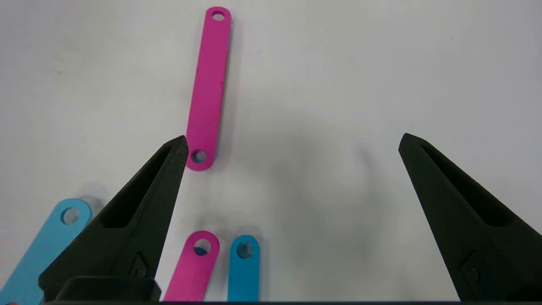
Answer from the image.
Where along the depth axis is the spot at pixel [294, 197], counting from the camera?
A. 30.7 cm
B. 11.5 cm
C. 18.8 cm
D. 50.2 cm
C. 18.8 cm

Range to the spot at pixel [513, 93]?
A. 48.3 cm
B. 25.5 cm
B. 25.5 cm

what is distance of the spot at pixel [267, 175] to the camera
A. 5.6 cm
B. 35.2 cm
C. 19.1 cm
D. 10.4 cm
C. 19.1 cm

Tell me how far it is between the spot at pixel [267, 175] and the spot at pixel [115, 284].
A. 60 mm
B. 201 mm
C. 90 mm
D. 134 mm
D. 134 mm

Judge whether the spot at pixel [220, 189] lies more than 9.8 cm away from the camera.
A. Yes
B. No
A. Yes

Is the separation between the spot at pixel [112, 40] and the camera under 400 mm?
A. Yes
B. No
A. Yes

